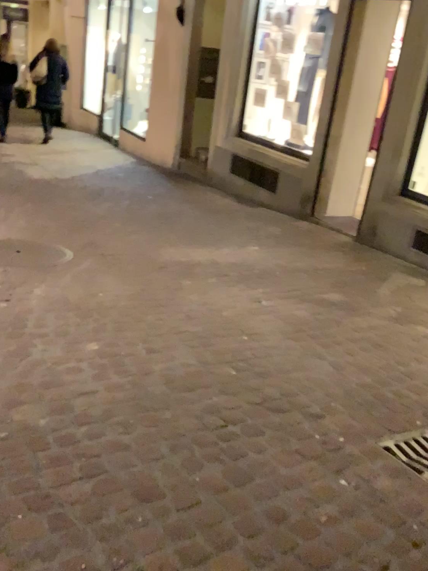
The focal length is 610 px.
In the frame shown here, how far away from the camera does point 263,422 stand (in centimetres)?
247

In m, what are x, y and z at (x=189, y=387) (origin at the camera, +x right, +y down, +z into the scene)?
(-0.11, 0.44, 2.66)

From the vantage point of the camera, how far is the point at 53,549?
1.68m

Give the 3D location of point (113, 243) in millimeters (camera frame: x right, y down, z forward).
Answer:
(-762, -318, 4719)

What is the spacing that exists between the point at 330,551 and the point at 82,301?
213 cm

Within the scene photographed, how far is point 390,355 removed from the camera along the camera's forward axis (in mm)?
3242

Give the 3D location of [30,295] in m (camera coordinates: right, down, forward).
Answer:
(-1.03, 0.06, 3.48)

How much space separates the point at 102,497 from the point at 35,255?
8.56 feet

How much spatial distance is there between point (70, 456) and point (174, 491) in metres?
0.38

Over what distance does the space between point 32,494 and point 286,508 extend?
2.62 ft

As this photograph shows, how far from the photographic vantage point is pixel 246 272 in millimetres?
4422

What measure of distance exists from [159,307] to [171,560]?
1.98 meters

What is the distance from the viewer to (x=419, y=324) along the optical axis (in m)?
3.73

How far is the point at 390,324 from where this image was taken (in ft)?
12.1

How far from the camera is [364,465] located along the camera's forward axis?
2260 mm

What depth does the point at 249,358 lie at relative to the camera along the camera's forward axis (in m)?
3.02

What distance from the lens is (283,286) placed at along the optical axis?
4189mm
